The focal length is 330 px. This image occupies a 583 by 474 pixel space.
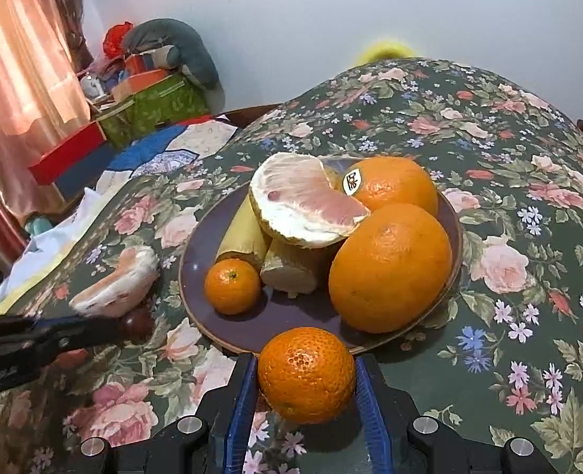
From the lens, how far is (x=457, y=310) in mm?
160

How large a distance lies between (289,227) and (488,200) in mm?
167

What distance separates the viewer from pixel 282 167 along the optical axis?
22.0 cm

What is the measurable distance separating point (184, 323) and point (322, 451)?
125mm

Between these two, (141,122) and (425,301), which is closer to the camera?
(425,301)

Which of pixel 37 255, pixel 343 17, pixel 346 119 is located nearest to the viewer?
pixel 346 119

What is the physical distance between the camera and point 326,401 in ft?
0.325

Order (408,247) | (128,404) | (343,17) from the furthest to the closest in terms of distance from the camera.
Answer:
(343,17), (128,404), (408,247)

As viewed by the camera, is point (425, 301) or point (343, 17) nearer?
point (425, 301)

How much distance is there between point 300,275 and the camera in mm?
181

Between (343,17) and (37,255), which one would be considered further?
(343,17)

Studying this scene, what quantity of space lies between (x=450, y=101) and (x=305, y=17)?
1.121 metres

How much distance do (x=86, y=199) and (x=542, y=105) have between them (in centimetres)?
101.0

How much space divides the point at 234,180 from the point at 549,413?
1.051ft

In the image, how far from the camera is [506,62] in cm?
99.7

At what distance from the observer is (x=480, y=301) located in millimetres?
161

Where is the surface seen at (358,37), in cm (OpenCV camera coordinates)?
(27.5, -88.0, 121.6)

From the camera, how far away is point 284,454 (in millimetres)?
123

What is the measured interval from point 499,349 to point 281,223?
0.429ft

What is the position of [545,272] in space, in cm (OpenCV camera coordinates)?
(16.5, 1.7, 16.6)

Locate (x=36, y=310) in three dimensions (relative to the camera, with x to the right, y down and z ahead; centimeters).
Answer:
(-25.2, 6.1, 24.5)

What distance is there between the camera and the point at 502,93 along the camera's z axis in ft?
1.442

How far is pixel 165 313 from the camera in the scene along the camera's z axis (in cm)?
21.5
